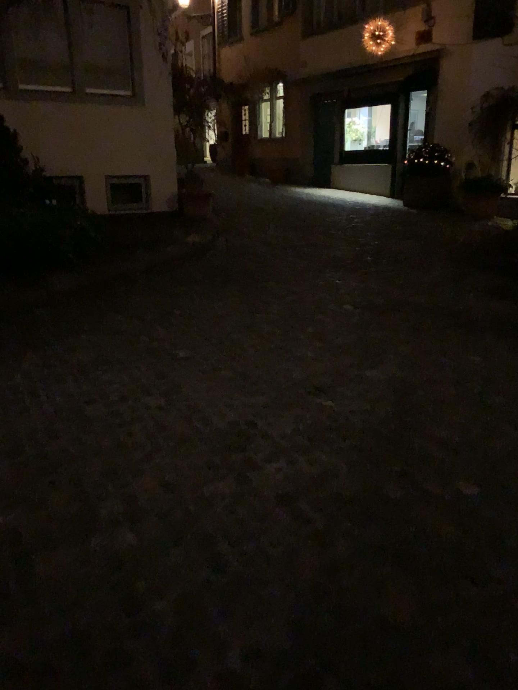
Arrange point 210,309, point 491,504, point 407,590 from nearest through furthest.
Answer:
point 407,590 → point 491,504 → point 210,309

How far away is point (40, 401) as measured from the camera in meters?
3.09

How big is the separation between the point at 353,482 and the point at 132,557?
96 cm

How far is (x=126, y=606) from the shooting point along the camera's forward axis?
68.6 inches

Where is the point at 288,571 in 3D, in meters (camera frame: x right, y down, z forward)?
(0.10, 0.78, 1.90)

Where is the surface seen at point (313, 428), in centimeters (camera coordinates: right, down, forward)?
(27, 45, 285)

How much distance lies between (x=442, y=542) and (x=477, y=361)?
1.94 metres

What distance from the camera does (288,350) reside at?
3.89 metres

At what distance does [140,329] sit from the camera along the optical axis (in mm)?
4281

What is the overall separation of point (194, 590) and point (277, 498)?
0.58 metres

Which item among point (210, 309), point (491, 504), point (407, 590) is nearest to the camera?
point (407, 590)

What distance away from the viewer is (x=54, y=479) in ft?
7.82

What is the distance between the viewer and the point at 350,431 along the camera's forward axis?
2828 mm

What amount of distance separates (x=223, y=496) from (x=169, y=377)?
49.0 inches

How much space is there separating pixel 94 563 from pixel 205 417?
1115mm

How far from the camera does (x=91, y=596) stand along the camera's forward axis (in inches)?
70.0

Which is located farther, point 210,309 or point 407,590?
point 210,309

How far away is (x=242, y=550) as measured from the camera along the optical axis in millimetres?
2002

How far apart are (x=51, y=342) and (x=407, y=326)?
2632 mm

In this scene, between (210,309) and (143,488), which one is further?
(210,309)

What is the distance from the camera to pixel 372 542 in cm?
205

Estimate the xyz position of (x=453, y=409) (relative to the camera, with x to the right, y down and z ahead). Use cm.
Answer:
(105, 39, 308)
